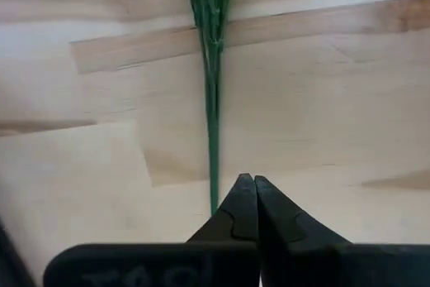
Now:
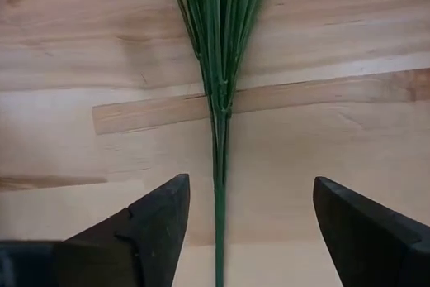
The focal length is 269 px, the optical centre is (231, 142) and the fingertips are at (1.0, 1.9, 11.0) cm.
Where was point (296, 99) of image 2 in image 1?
[289, 31]
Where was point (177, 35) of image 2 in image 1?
out of view
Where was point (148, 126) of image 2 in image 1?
[134, 62]
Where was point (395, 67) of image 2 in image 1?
out of view
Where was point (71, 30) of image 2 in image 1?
out of view
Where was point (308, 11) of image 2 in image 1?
out of view
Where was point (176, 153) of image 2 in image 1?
[166, 91]
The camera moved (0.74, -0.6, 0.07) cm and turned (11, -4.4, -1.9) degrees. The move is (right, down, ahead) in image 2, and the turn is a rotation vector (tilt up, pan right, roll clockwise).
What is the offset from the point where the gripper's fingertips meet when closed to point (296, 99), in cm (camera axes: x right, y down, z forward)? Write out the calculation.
In image 1: (289, 31)
Lens distortion: small
With the camera's turn undone = (289, 31) rotated by (-11, 4.4, 1.9) degrees = (310, 88)
Parallax in x = 310 − 296 = 14 px
Pixels from centre = 310 − 231 = 79 px
Depth = (focal length × move right − pixels from centre × move ahead) ÷ parallax = (269 × 0.74 − 79 × 0.07) ÷ 14 = (199.06 − 5.53) ÷ 14 = 193.53 ÷ 14 = 13.8 cm
Right of the camera = (x − centre x) × depth ÷ focal length = (296 − 231) × 13.8 ÷ 269 = 3.3 cm
Down from the camera = (y − centre y) × depth ÷ focal length = (99 − 142) × 13.8 ÷ 269 = -2.2 cm
Offset = (right, down, depth) − fingertips = (3.3, -2.2, 13.8) − (1.0, 1.9, 11.0) = (2.3, -4.1, 2.8) cm
Between the fingers? no
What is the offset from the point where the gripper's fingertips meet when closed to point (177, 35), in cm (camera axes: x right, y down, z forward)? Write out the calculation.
In image 1: out of view, so can't triangulate
Depth ≈ 13.4 cm
Right of the camera = (x − centre x) × depth ÷ focal length = (177 − 231) × 13.4 ÷ 269 = -2.7 cm
Down from the camera = (y − centre y) × depth ÷ focal length = (35 − 142) × 13.4 ÷ 269 = -5.3 cm
Offset = (right, down, depth) − fingertips = (-2.7, -5.3, 13.4) − (1.0, 1.9, 11.0) = (-3.7, -7.2, 2.4) cm
Between the fingers? no
